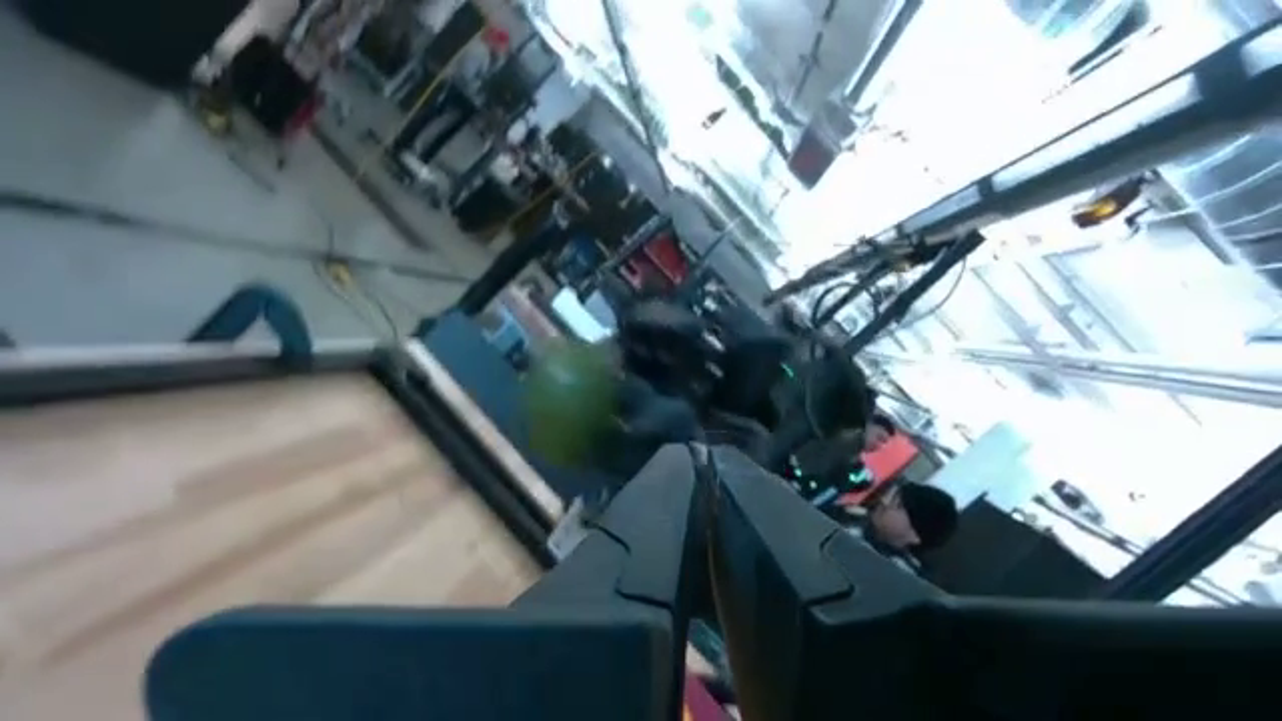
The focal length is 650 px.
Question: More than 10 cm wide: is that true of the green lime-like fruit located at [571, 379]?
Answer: no

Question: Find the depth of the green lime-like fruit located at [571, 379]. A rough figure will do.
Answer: 14 in

